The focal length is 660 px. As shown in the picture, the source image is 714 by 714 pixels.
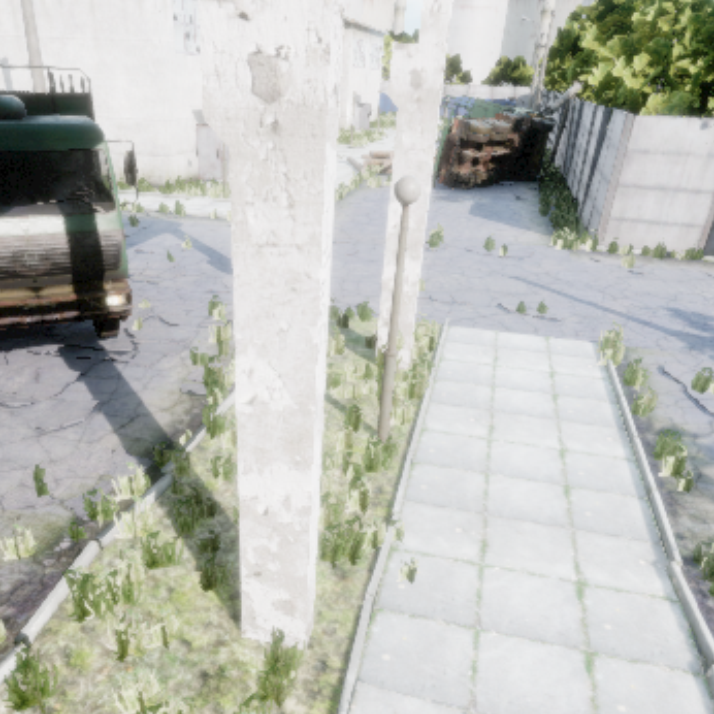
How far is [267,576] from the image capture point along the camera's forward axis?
211 inches

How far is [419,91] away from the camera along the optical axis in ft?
34.7

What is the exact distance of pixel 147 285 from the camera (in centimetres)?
1596

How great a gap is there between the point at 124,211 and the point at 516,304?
15019 mm

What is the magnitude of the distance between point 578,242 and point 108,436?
1733cm

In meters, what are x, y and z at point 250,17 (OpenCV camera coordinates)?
(-0.60, -1.81, 3.99)

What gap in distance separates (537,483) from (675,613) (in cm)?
249

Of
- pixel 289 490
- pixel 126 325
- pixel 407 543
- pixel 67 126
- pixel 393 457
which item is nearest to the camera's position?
pixel 289 490

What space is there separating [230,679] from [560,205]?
2624 centimetres

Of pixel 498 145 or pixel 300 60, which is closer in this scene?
pixel 300 60

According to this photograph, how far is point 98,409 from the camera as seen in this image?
9.76 meters

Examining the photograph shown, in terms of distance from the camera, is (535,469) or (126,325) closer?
(535,469)

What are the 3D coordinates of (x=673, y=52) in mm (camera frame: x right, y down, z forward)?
(11845, -11077, 28424)

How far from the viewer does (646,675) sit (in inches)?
222

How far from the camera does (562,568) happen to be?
6988 millimetres

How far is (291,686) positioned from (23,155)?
1089 centimetres

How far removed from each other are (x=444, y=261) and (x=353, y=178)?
14412mm

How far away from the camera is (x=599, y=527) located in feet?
25.5

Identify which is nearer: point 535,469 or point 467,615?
point 467,615

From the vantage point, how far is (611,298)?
56.4 feet

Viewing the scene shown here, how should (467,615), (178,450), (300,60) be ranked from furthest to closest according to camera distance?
(178,450)
(467,615)
(300,60)

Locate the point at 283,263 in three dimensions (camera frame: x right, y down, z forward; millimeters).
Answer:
(-485, -566, 4412)

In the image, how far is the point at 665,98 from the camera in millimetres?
28842
